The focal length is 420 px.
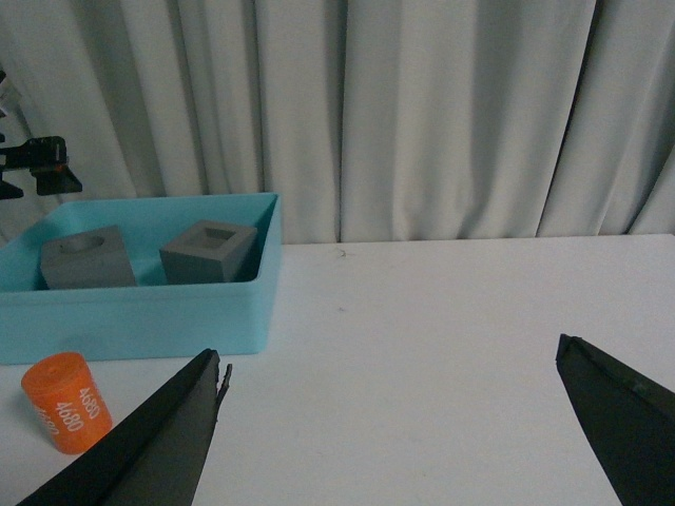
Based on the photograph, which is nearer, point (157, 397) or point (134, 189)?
point (157, 397)

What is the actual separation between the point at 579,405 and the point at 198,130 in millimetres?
602

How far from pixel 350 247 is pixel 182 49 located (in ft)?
1.19

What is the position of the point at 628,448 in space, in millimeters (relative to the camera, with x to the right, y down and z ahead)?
(56, 37, 80)

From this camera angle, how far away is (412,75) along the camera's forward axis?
54.3cm

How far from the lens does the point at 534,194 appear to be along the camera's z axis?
0.64 metres

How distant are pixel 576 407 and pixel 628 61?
598 millimetres

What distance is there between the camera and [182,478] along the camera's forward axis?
0.08m

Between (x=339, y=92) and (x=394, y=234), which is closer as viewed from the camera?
(x=339, y=92)

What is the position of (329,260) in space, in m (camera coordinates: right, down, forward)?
(-0.013, 0.004, 0.642)

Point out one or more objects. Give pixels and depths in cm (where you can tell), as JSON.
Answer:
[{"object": "cylinder", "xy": [65, 400], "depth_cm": 33.8}, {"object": "box", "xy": [137, 310]}]

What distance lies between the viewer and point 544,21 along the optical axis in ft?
1.65

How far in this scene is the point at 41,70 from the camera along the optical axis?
0.53m

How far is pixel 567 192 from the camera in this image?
636mm

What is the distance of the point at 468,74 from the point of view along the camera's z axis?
0.56 metres

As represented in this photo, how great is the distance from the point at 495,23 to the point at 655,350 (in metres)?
0.43

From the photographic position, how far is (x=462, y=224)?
0.69 metres

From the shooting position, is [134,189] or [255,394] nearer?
[255,394]
